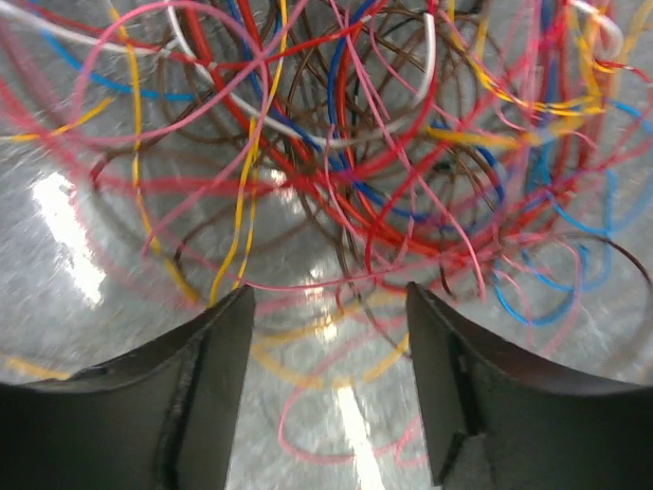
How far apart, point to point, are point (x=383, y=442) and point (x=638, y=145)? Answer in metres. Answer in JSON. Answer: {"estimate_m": 0.216}
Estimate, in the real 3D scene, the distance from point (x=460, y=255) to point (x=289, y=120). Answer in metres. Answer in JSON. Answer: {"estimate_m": 0.106}
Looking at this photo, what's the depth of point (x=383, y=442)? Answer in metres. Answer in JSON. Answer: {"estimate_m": 0.217}
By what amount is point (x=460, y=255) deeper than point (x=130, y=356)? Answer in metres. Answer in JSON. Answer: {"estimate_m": 0.114}
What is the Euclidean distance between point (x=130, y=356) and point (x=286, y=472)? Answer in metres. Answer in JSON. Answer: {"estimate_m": 0.146}
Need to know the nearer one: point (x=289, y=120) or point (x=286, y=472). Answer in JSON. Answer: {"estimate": "point (x=289, y=120)"}
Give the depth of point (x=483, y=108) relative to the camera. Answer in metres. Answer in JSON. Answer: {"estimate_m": 0.187}
